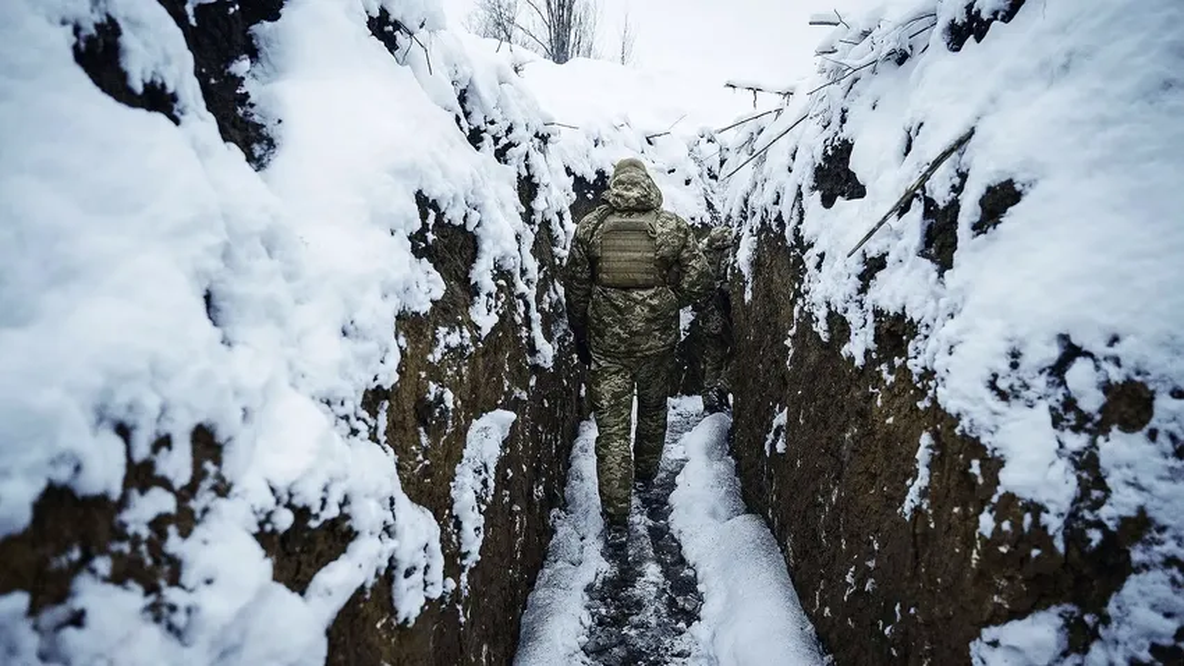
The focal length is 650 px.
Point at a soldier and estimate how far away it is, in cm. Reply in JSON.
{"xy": [630, 323], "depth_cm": 317.3}
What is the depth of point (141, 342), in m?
1.227
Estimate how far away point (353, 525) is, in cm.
149.3
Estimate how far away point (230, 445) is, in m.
1.328
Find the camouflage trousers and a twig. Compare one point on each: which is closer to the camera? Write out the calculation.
Camouflage trousers: at (620, 422), depth ≈ 314.7 cm
Twig: at (914, 187), depth ≈ 183.8 cm
Compare the depths: 183.8 < 314.7
Closer: twig
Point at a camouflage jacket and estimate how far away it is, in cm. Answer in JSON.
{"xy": [634, 305], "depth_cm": 317.1}
